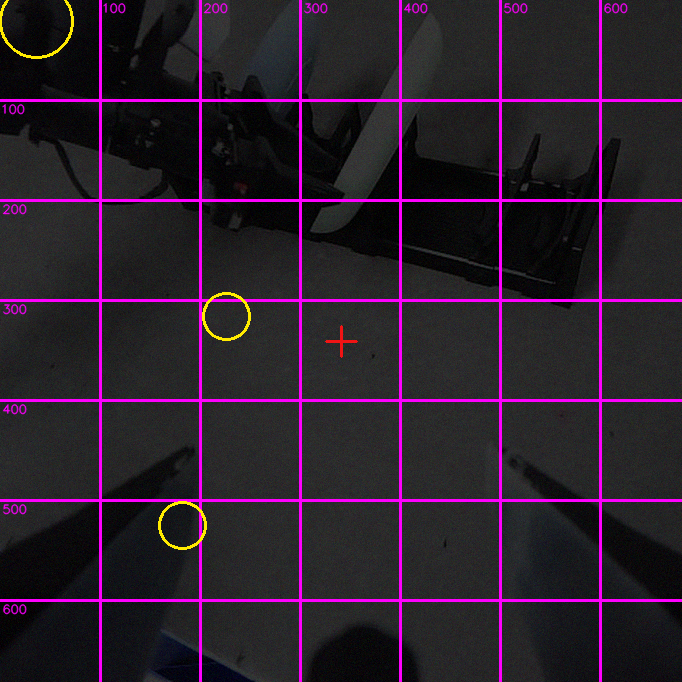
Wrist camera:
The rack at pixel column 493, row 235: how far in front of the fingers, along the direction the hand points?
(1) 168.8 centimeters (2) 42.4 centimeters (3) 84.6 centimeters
(2) 42.4 centimeters
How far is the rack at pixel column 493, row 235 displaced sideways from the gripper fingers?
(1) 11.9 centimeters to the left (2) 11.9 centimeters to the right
(2) 11.9 centimeters to the right
